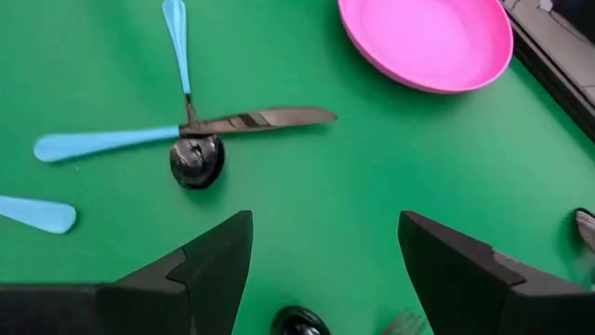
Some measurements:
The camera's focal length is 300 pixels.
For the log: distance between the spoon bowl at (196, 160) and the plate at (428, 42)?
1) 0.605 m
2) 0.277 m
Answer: 2)
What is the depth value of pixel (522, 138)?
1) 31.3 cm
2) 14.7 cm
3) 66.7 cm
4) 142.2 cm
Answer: 1)
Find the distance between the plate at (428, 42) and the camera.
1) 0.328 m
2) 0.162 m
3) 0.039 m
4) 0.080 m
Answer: 1)
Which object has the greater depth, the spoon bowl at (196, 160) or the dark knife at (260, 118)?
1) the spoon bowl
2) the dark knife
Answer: 2)
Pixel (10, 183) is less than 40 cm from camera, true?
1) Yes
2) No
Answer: 1)
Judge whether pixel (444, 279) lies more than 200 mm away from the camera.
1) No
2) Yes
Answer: 1)
